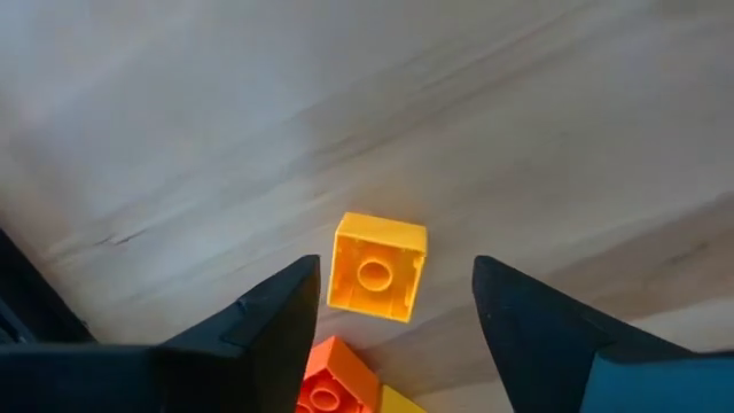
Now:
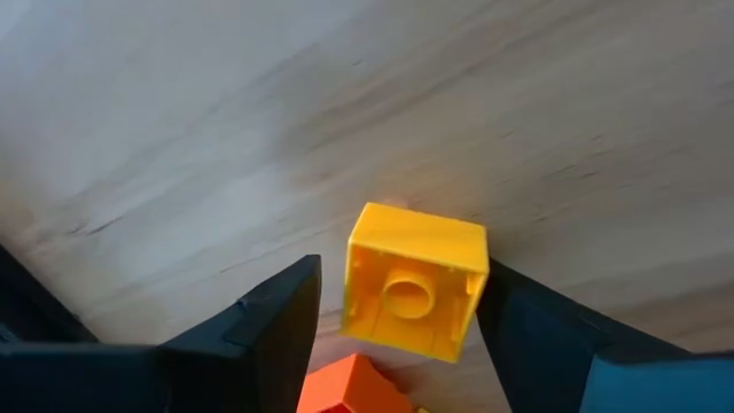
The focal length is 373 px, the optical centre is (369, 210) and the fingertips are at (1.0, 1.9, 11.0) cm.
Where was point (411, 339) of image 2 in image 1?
[377, 306]
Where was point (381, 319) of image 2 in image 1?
[356, 292]
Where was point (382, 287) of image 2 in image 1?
[357, 267]
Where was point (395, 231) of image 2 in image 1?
[366, 228]
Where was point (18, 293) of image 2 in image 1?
[39, 299]
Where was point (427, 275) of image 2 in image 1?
[388, 256]
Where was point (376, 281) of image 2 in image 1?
[353, 263]
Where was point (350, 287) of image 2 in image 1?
[335, 268]
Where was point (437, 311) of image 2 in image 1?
[395, 283]
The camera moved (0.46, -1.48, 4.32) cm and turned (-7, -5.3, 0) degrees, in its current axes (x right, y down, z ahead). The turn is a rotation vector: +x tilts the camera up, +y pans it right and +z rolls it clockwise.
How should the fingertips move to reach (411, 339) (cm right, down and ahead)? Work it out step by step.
Same point in image 1: (377, 306)
Lens distortion: small
Without the rotation = (377, 306) rotated by (7, 5.3, 0) degrees = (411, 259)
Shift in y = 259 - 339 = -80 px
Pixels from centre = 259 - 210 = 49 px
Depth = (focal length * move down - pixels from centre * move ahead) / shift = (373 * (-1.48) - 49 * 4.32) / (-80) = (-552.04 - 211.68) / (-80) = -763.72 / (-80) = 9.5 cm
Right of the camera = (x - centre x) * depth / focal length = (411 - 369) * 9.5 / 373 = 1.1 cm
Down from the camera = (y - centre y) * depth / focal length = (339 - 210) * 9.5 / 373 = 3.3 cm
From the fingertips = (right, down, depth) - fingertips = (1.1, 3.3, 9.5) - (1.0, 1.9, 11.0) = (0.1, 1.4, -1.5) cm
Between the fingers? yes
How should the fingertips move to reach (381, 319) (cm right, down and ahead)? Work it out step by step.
Same point in image 1: (356, 292)
Lens distortion: small
Without the rotation = (356, 292) rotated by (7, 5.3, 0) degrees = (390, 245)
Shift in y = 245 - 319 = -74 px
Pixels from centre = 245 - 210 = 35 px
Depth = (focal length * move down - pixels from centre * move ahead) / shift = (373 * (-1.48) - 35 * 4.32) / (-74) = (-552.04 - 151.2) / (-74) = -703.24 / (-74) = 9.5 cm
Right of the camera = (x - centre x) * depth / focal length = (381 - 369) * 9.5 / 373 = 0.3 cm
Down from the camera = (y - centre y) * depth / focal length = (319 - 210) * 9.5 / 373 = 2.8 cm
From the fingertips = (right, down, depth) - fingertips = (0.3, 2.8, 9.5) - (1.0, 1.9, 11.0) = (-0.7, 0.9, -1.5) cm
Between the fingers? yes
